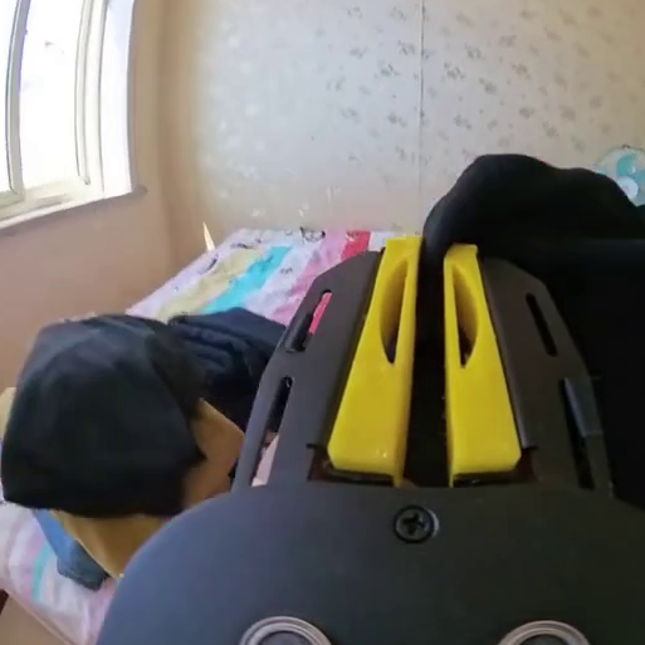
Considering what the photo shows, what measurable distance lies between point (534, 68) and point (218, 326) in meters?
1.740

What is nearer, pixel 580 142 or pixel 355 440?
pixel 355 440

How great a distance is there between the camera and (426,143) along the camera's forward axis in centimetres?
147.9

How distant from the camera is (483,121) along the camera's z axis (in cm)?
136.1

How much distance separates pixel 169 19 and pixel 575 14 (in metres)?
2.198

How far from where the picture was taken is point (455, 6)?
1.115 m

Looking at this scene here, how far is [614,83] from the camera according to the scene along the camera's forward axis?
42.16 inches

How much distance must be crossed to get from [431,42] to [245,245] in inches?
51.26

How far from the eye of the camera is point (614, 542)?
0.039 meters

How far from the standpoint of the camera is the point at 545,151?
1.350 meters

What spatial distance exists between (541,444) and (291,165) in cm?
182.0

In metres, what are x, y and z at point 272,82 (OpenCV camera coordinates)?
(-0.318, -1.141, 1.503)

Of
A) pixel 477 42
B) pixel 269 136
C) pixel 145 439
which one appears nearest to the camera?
pixel 145 439

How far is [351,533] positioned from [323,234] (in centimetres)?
174.2

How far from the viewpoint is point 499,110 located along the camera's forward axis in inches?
51.72

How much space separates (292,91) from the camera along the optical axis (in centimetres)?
150.1

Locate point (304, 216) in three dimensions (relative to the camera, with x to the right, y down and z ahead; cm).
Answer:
(-10.4, -53.4, 179.1)

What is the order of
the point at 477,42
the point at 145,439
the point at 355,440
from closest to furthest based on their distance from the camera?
the point at 355,440 < the point at 145,439 < the point at 477,42

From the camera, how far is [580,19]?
0.959m

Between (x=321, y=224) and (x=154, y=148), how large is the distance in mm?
1075

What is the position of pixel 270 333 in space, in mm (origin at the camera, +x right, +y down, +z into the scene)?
(-102, 23, 715)

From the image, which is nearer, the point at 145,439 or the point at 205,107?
the point at 145,439

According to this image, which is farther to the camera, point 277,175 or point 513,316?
point 277,175
